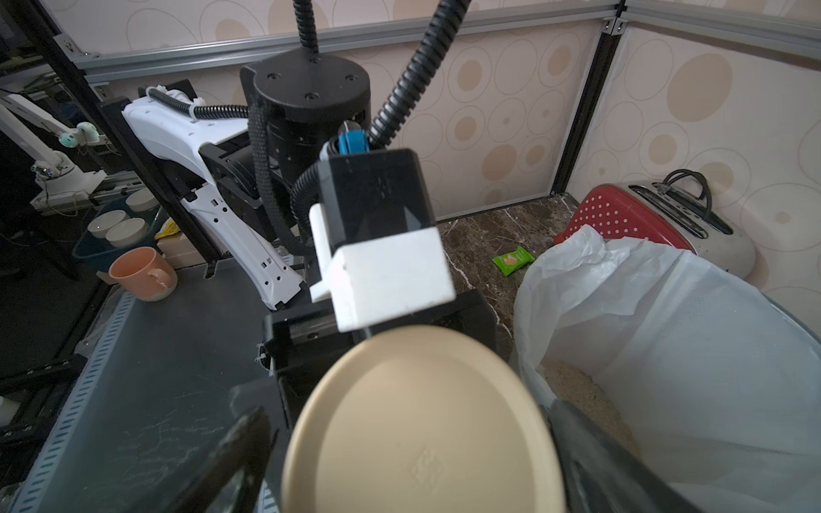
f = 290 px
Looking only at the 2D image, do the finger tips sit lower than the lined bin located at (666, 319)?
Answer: yes
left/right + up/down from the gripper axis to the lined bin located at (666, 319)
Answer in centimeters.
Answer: right: 31.5 cm, down: 13.7 cm
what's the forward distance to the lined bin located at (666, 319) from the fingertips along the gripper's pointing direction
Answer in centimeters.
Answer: 22.3 cm
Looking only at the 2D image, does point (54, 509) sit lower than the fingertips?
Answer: yes
